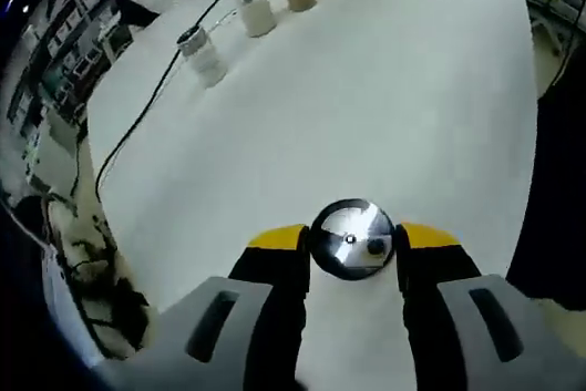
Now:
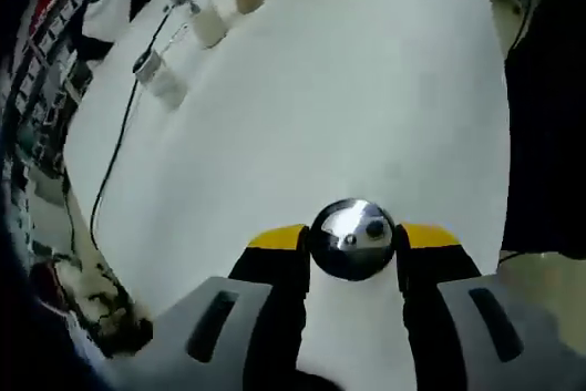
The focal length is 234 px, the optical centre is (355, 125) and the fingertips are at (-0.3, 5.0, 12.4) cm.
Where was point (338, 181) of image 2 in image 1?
[353, 185]
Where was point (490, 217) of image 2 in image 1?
[503, 235]
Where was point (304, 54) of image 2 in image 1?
[346, 61]
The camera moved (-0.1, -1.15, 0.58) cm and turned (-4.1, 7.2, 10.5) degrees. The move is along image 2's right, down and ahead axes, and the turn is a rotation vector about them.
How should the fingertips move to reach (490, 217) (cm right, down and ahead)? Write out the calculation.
Match in image 1: (503, 235)
Lens distortion: too large to triangulate
Estimated depth ≈ 17.7 cm
Right of the camera ≈ 12.4 cm
Down from the camera ≈ 8.5 cm
From the fingertips = (right, down, depth) - fingertips = (12.4, 8.5, 17.7) - (-0.3, 5.0, 12.4) = (12.7, 3.5, 5.3) cm
Between the fingers? no
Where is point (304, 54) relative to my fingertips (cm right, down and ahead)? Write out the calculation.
Match in image 1: (346, 61)
Lens distortion: small
With the camera's turn undone = (346, 61) rotated by (4.1, -7.2, -10.5) degrees = (302, 47)
Parallax in y = 47 - 54 = -7 px, too small to triangulate
Estimated depth ≈ 28.4 cm
Right of the camera ≈ -6.6 cm
Down from the camera ≈ -9.0 cm
From the fingertips = (right, down, depth) - fingertips = (-6.6, -9.0, 28.4) - (-0.3, 5.0, 12.4) = (-6.3, -14.0, 16.0) cm
Between the fingers? no
